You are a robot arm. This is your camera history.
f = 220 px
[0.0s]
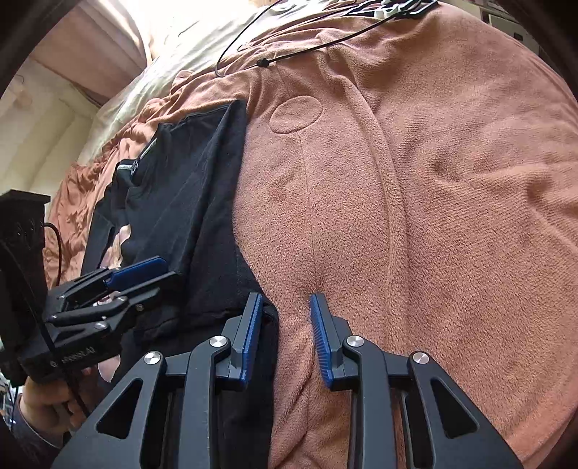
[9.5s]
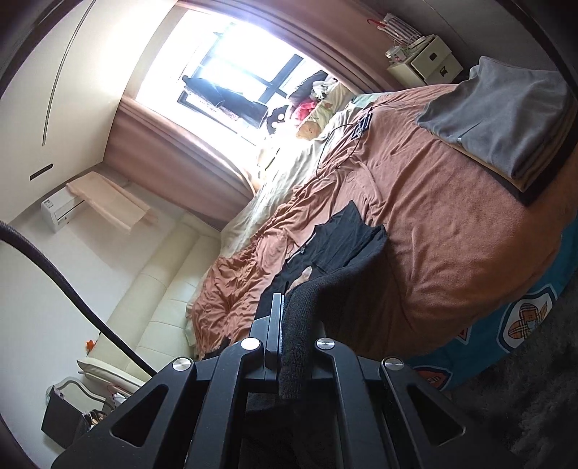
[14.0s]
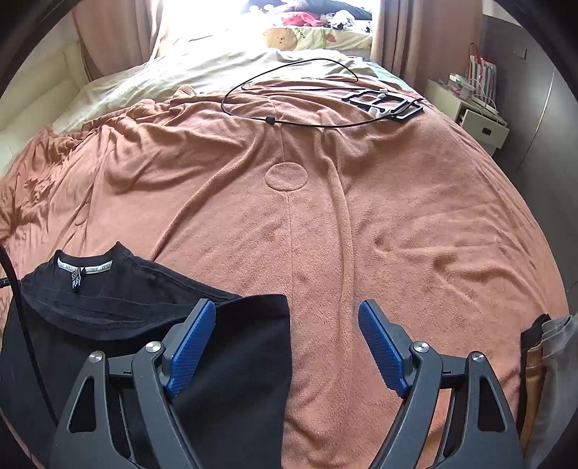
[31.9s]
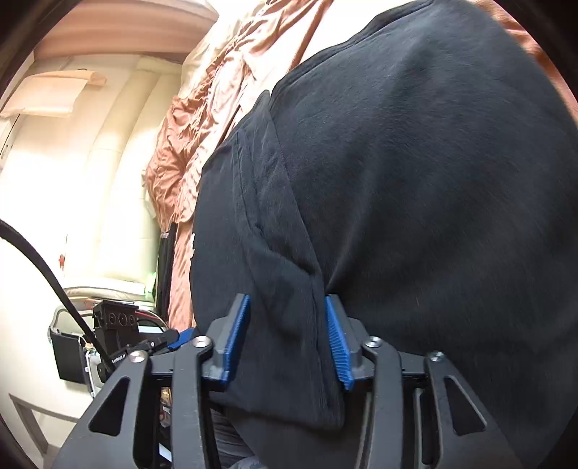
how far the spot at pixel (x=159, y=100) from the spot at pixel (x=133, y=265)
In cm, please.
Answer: 118.4
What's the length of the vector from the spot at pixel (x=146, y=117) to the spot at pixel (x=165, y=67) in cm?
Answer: 51.6
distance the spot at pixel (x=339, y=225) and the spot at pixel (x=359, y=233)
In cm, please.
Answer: 1.8
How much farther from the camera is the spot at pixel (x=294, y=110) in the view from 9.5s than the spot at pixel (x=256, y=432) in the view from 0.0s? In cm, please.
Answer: 180.7
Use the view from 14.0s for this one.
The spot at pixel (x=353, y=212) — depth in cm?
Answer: 24.4
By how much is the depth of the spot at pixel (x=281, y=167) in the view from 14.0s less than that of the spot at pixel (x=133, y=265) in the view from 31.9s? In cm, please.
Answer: 79.3
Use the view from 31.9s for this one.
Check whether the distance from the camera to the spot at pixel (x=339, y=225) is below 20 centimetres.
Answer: Yes.
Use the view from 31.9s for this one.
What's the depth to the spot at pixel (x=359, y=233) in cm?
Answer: 13.2
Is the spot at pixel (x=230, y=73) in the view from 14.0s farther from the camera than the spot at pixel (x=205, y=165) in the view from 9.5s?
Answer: No.
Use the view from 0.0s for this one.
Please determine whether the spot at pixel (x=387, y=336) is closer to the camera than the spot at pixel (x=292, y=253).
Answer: Yes.
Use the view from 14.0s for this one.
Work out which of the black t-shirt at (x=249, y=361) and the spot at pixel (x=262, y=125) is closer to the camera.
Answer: black t-shirt at (x=249, y=361)
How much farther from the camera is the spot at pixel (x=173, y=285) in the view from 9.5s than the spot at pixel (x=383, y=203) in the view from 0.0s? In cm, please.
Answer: 152.7
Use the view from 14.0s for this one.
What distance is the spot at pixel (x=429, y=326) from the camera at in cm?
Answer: 16.6
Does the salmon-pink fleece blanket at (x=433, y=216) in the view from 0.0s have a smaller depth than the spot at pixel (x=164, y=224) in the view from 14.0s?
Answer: Yes.
